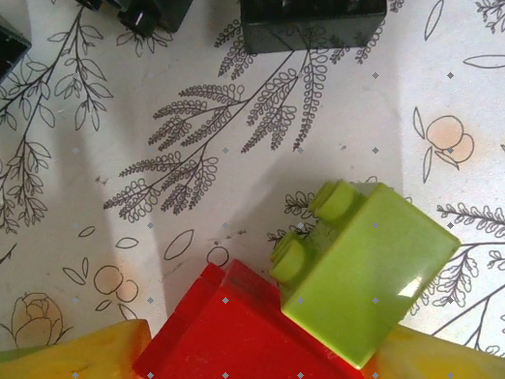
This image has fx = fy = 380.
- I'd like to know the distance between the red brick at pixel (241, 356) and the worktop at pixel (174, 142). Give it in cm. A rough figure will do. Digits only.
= 6
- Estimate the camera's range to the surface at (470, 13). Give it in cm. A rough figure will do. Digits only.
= 10
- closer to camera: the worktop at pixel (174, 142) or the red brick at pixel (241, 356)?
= red brick
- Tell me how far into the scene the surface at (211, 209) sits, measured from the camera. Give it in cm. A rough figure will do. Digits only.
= 10
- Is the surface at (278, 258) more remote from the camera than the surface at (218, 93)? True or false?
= False.
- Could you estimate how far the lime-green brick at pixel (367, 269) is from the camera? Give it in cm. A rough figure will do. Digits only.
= 7
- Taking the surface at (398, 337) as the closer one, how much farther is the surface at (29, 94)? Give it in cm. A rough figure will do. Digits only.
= 3
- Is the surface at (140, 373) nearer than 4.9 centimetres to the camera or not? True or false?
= False.
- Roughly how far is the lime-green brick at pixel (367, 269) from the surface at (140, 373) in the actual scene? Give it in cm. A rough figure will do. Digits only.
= 5
